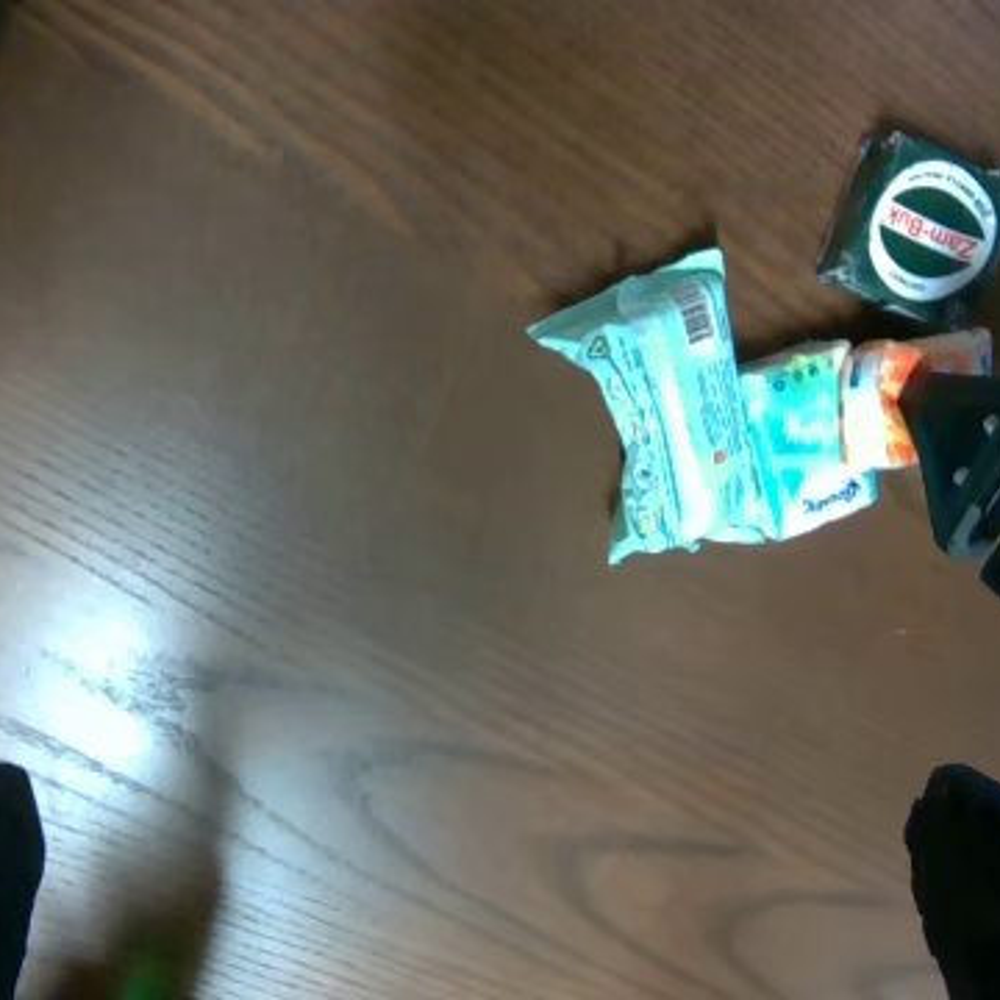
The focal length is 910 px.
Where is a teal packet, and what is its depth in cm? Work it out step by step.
Location: (643, 334)
Edge pixels: (624, 282), (666, 548)
Span in pixels = sqrt((666 - 624)^2 + (548 - 282)^2) = 269 px
Real span: about 10.7 cm
Distance from the camera = focal length * real span / span in pixels = 910 * 10.7 / 269 = 36.2 cm
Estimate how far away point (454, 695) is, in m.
0.398
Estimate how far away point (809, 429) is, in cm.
36.9
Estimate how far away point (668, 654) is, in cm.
41.4
